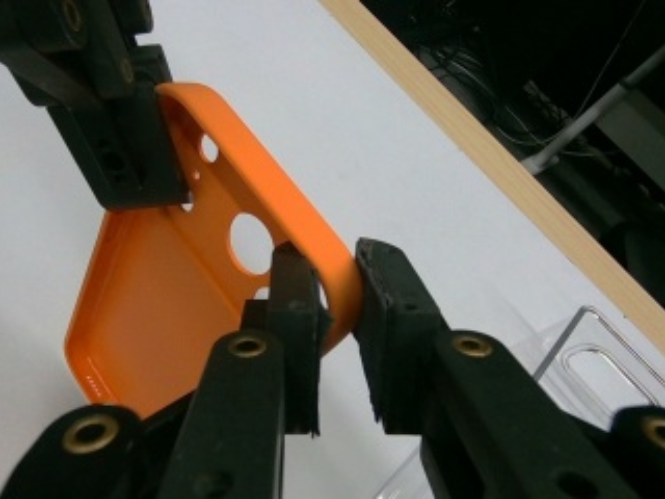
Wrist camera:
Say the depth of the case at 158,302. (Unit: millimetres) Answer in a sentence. From the lens, the case at 158,302 is about 133 mm away.
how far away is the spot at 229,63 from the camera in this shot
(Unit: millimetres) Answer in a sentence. The spot at 229,63 lies at roughly 372 mm from the camera.
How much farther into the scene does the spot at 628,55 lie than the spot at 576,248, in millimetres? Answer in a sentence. Along the optical axis, the spot at 628,55 is offset behind the spot at 576,248 by 1045 mm.
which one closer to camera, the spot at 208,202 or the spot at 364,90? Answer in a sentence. Comparing the spot at 208,202 with the spot at 364,90, the nearer to the camera is the spot at 208,202.
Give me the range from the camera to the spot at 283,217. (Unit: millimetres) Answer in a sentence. The estimated depth of the spot at 283,217 from the camera is 83 mm.
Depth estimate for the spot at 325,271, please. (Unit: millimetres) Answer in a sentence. The distance from the camera to the spot at 325,271 is 82 mm.
